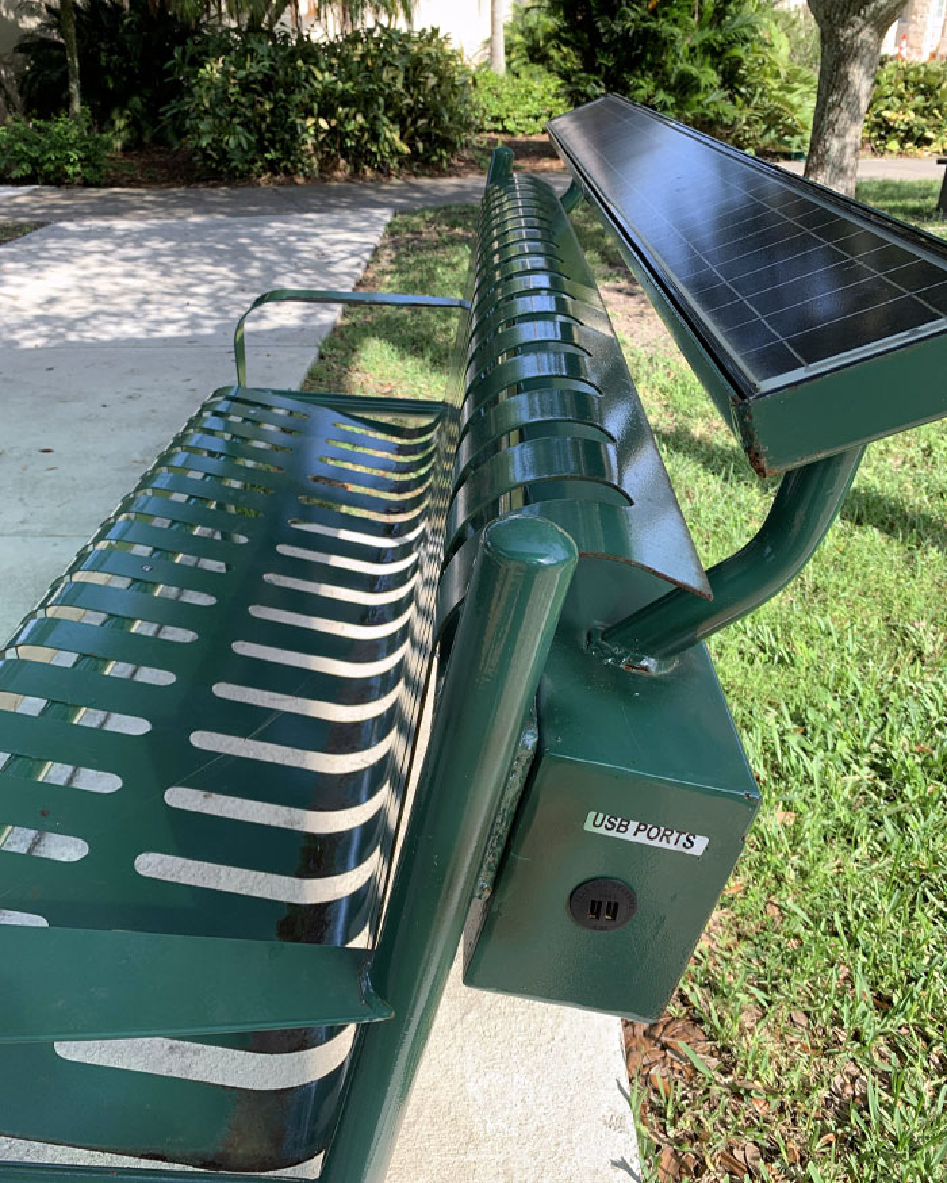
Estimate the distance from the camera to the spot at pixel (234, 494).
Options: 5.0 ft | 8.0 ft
8.0 ft
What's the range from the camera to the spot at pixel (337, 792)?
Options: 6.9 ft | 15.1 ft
6.9 ft
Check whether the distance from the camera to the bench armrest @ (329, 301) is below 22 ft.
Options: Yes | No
Yes
